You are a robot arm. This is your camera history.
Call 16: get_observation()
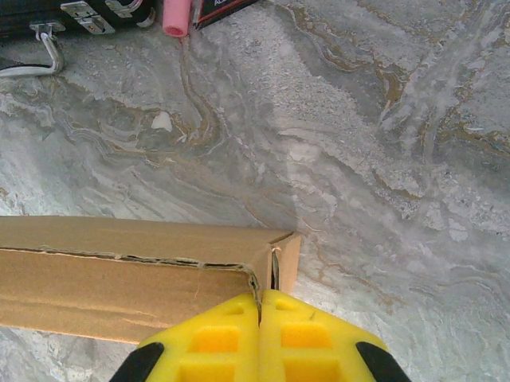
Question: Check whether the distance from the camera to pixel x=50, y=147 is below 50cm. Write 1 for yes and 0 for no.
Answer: 1

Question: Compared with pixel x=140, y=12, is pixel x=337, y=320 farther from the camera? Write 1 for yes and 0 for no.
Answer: 0

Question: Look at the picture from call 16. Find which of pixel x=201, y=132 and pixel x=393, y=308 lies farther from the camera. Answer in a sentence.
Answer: The farther one is pixel x=201, y=132.

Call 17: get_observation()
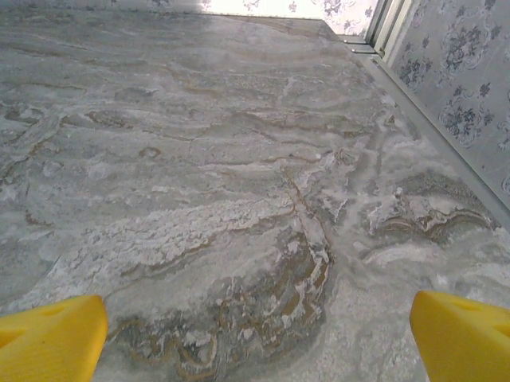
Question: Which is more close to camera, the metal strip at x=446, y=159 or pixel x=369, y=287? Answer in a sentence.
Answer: Pixel x=369, y=287 is closest.

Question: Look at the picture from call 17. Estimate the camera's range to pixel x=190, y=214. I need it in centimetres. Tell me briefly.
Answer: About 18.9cm from the camera.

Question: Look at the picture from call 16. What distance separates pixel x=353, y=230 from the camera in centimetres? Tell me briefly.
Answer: Estimated at 23.6cm.

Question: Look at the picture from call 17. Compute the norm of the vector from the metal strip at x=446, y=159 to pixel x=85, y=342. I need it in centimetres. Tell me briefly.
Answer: Looks like 27.5cm.

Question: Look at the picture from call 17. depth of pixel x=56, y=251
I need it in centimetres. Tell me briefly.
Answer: Roughly 16.3cm.

